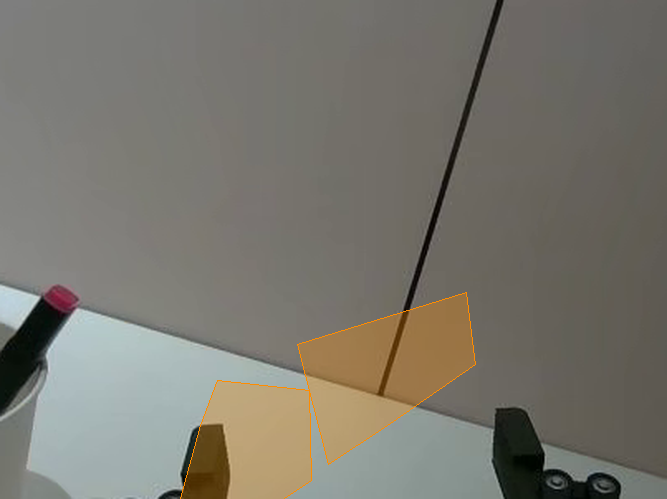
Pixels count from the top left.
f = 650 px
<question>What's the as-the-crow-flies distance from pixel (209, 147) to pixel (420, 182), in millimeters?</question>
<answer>Approx. 142 mm.</answer>
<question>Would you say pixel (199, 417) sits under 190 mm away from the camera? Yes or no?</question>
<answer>No.</answer>
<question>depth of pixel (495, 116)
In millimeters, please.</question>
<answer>Approx. 382 mm.</answer>
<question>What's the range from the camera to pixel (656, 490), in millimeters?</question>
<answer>Approx. 450 mm.</answer>
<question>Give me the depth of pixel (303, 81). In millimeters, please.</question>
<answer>Approx. 401 mm.</answer>
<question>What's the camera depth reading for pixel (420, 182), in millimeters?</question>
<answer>Approx. 410 mm.</answer>
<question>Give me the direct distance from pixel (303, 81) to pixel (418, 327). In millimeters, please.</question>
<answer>Approx. 183 mm.</answer>
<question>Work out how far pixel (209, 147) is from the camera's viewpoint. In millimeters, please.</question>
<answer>Approx. 434 mm.</answer>
